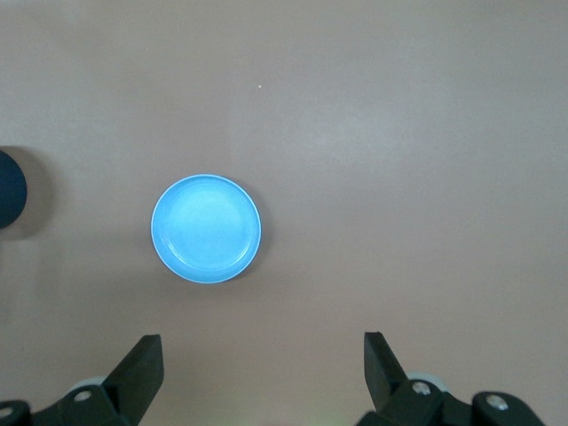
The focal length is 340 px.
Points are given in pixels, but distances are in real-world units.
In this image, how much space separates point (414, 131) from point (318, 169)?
0.605 feet

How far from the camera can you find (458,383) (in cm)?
66.6

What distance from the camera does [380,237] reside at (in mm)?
636

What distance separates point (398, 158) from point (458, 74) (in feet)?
0.590

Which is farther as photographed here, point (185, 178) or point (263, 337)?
point (263, 337)

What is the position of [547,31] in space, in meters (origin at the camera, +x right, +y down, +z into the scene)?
(0.453, -0.318, 0.593)

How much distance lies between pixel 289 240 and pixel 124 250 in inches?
12.26

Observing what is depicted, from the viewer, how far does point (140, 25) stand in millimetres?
599

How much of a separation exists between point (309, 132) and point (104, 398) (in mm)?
560

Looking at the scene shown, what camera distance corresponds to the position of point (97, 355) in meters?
0.667

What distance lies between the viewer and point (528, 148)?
2.016ft

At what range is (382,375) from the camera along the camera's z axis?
0.386 feet

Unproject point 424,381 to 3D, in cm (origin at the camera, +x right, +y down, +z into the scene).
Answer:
(4.4, 5.2, 10.7)

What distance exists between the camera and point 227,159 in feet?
2.042

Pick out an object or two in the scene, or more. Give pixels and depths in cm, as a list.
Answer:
- table (263, 355): 66.3 cm

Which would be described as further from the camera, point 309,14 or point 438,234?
point 438,234

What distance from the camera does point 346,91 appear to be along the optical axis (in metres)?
0.607
